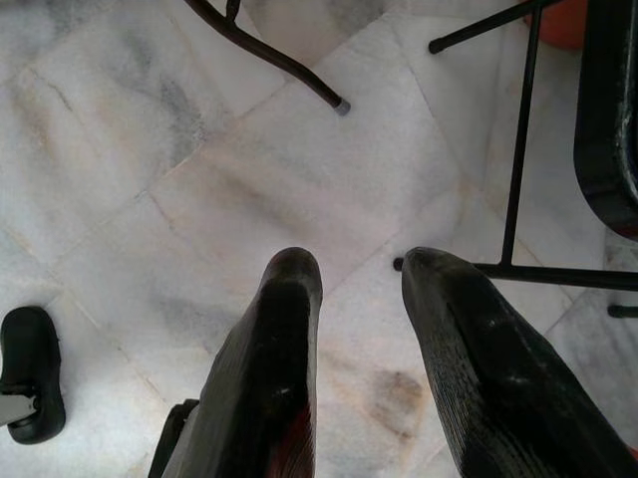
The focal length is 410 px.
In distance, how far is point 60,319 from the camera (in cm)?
62.0

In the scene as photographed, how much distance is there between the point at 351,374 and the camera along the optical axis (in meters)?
0.671

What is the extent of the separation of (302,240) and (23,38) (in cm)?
56.4

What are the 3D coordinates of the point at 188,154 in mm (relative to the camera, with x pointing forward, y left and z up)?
(669, 218, 136)

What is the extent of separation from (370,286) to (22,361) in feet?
1.766

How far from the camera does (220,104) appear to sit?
0.684m

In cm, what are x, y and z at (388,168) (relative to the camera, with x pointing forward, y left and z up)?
(71.6, -12.2, 12.0)

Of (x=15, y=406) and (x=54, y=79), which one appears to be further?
(x=54, y=79)

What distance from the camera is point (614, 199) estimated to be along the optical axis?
31.4cm

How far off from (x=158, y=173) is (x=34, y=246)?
218 mm

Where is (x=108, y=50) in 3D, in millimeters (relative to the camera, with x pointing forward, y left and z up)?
(670, 355, 312)

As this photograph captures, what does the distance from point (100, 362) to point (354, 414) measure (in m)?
0.413

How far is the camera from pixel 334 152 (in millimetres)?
703

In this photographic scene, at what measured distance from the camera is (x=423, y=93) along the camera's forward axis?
742mm

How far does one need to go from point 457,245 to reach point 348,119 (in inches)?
11.68

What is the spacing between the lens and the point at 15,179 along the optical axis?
631mm

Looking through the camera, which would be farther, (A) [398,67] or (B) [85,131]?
(A) [398,67]

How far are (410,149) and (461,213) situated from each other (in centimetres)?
14.8

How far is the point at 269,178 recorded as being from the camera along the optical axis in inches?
26.90

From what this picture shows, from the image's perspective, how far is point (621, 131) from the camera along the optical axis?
0.310 meters
